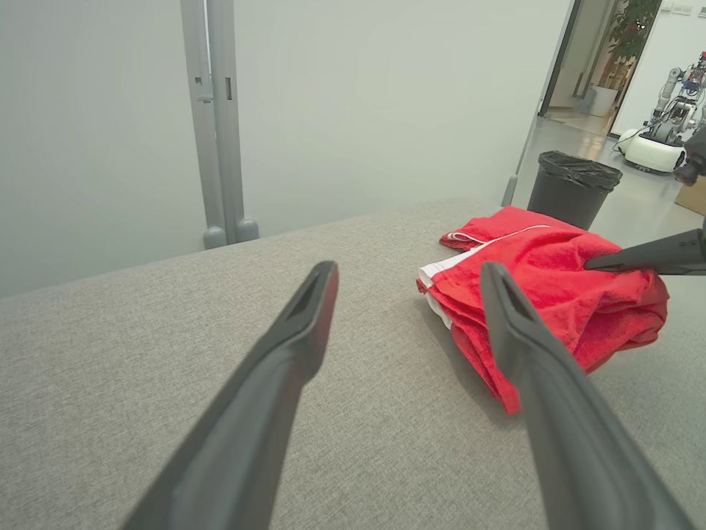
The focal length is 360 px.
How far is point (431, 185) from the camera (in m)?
1.038
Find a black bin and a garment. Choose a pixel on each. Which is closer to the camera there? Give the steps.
Black bin: pixel (573, 188), depth ≈ 119.6 cm
Garment: pixel (551, 287), depth ≈ 28.2 cm
Comparison: 28.2 < 119.6
Closer to the camera: garment
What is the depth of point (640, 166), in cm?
287.6
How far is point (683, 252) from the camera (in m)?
0.251
